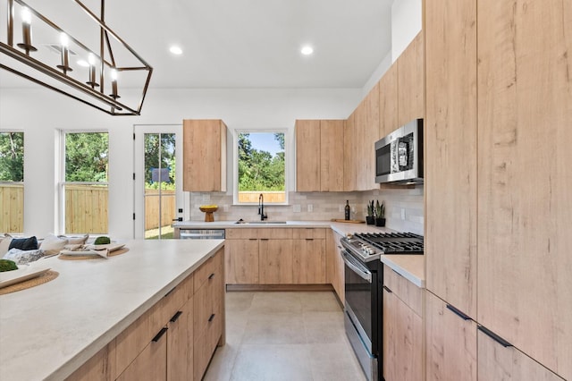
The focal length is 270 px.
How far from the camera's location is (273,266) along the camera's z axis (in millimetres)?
3641

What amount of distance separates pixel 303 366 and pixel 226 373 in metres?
0.58

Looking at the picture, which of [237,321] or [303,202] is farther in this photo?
[303,202]

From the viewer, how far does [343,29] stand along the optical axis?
110 inches

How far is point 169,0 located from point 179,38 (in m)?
0.58

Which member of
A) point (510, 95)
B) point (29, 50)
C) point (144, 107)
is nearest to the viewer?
point (510, 95)

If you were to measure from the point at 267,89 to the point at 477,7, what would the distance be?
3576mm

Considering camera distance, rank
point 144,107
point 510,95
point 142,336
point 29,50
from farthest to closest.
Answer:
point 144,107 > point 29,50 > point 142,336 > point 510,95

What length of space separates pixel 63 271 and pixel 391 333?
1.84m

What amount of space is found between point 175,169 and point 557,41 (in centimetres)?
434

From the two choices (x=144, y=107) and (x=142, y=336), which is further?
(x=144, y=107)

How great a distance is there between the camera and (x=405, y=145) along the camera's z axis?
72.9 inches

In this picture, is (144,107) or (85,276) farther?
(144,107)

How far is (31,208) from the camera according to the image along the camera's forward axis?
422 centimetres

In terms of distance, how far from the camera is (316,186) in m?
3.93

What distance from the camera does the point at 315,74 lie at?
12.5ft

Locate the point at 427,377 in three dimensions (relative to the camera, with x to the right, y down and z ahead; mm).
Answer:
(663, 876, 1275)

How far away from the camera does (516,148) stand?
809 mm

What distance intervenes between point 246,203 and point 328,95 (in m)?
2.14

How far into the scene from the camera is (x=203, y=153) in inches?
153

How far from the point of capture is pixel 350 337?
2.30m

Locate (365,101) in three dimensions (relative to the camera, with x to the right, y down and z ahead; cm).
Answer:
(88, -99, 302)

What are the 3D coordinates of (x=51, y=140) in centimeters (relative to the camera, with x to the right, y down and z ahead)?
(-366, -77, 425)
